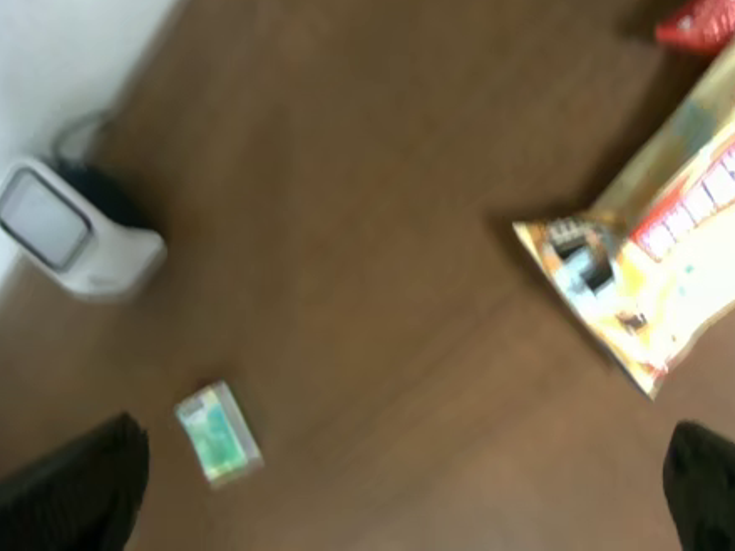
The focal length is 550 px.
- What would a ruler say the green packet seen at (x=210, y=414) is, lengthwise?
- 8.9 cm
